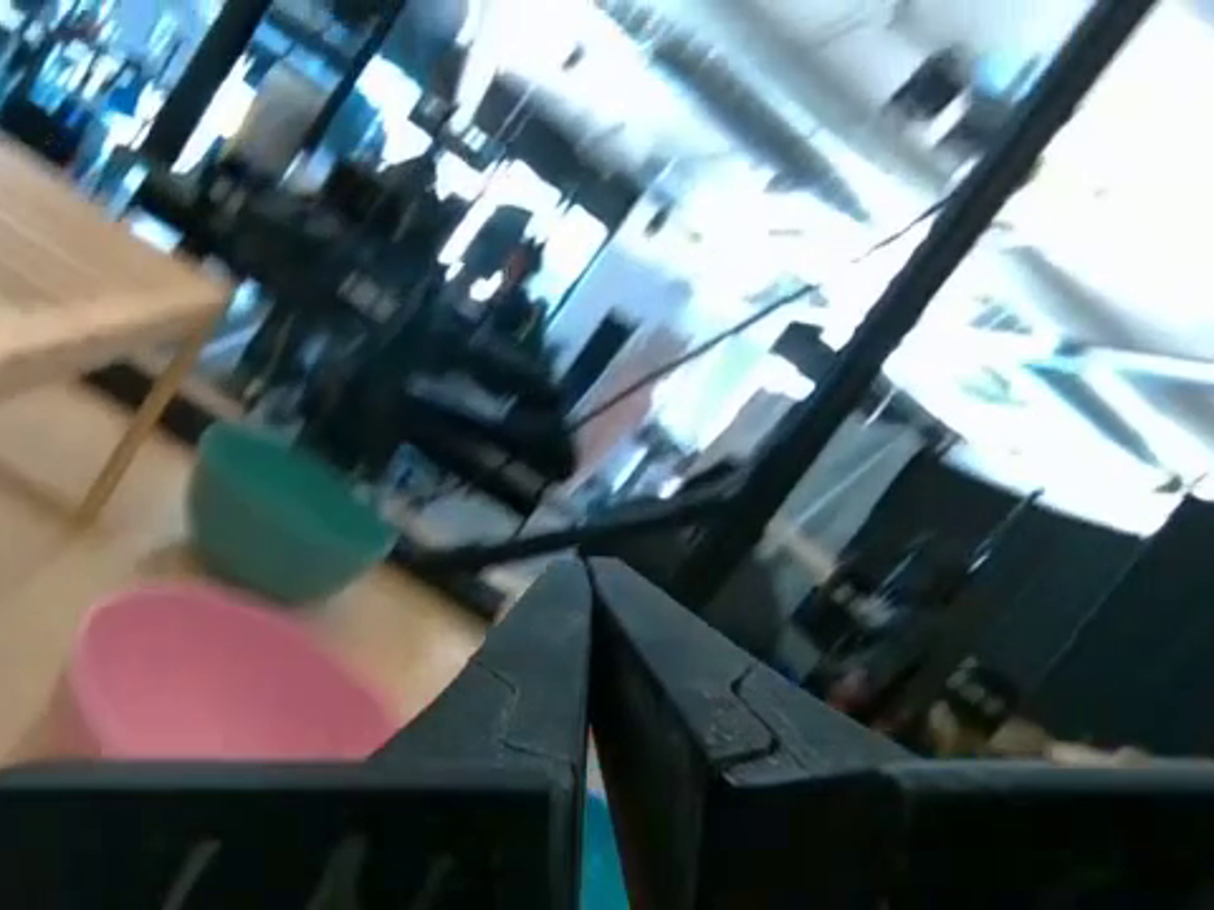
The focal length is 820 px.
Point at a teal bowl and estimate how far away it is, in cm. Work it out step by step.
Position in the image: (289, 539)
Edge pixels: (192, 480), (369, 568)
Size in pixels = sqrt((369 - 192)**2 + (568 - 480)**2) = 198 px
Real size ~ 12.1 cm
Depth = focal length * real size / size in pixels = 820 * 12.1 / 198 = 50.1 cm
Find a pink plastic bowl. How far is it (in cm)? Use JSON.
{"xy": [198, 681], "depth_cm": 35.8}
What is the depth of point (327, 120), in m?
1.17
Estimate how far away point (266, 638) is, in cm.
37.7
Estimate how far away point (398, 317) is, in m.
0.66
